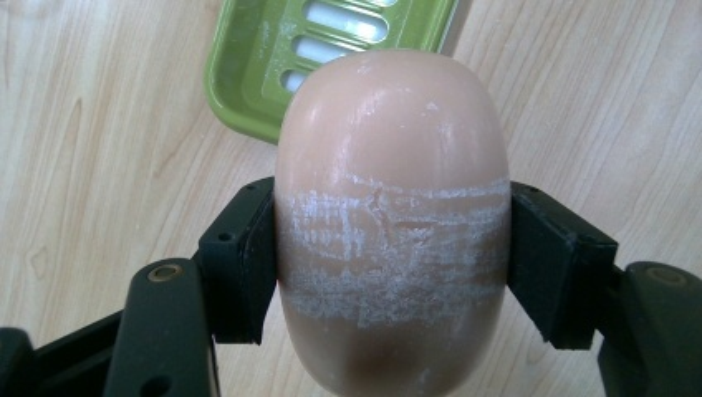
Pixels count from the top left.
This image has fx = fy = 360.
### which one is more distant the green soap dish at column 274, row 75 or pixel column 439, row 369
The green soap dish at column 274, row 75.

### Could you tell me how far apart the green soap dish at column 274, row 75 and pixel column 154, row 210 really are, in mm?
103 millimeters.

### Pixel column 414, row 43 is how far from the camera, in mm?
147 millimeters.

